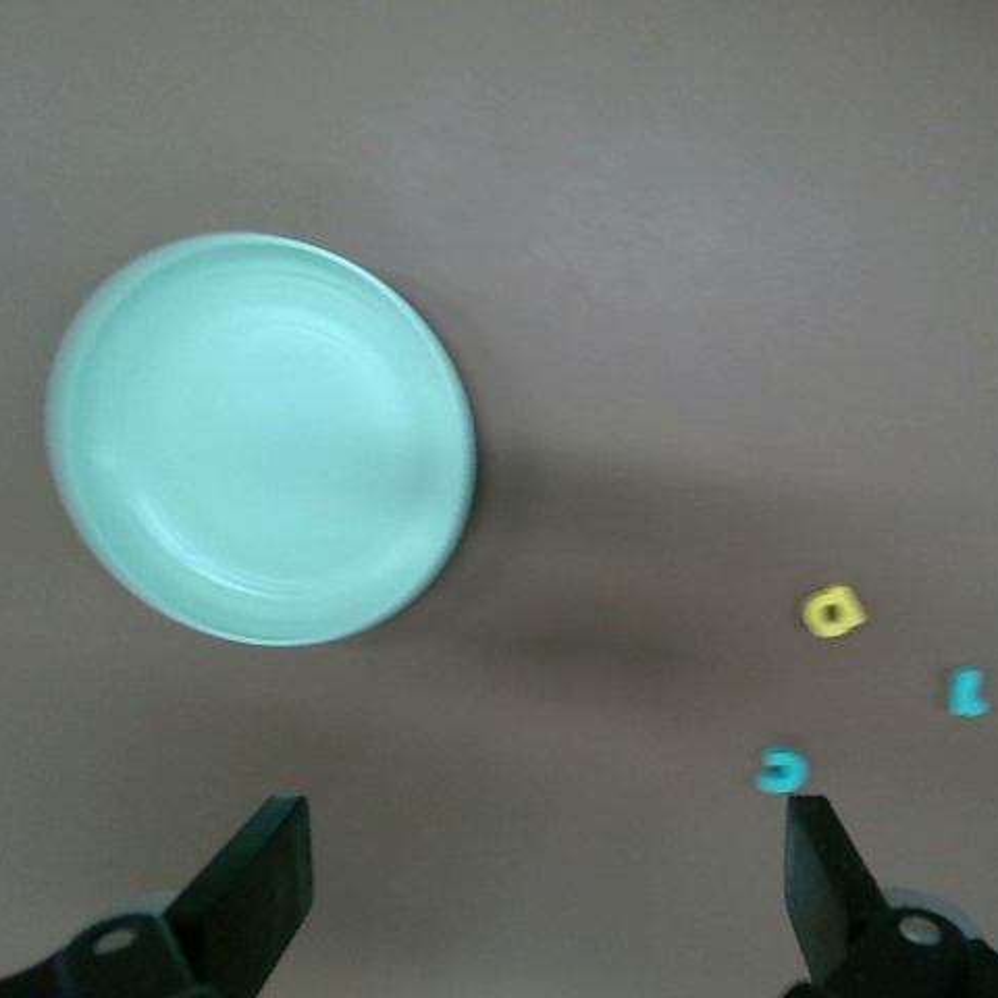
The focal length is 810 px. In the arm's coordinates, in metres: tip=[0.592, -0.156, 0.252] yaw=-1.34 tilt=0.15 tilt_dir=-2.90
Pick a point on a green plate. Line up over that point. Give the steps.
Green plate: pixel (265, 431)
Spot straight below the gripper: (579, 510)
Offset right in the picture ≈ -0.156 m
Offset up in the picture ≈ 0.046 m
Picture right, in the arm's axes = (cos(yaw), sin(yaw)) = (cos(-1.34), sin(-1.34)) = (0.229, -0.973)
Picture up, in the arm's axes = (-sin(yaw), cos(yaw)) = (0.973, 0.229)
Move = offset right · picture right + offset up · picture up = -0.156 · (0.229, -0.973) + 0.046 · (0.973, 0.229) = (0.009, 0.162) m
Goal = tip + move = (0.592, -0.156) + (0.009, 0.162) = (0.601, 0.006) m
Length of the move = √(0.009² + 0.162²) = 0.162 m
Lined up before the move (within 0.02 m)? 0.162 ≥ 0.02, so no
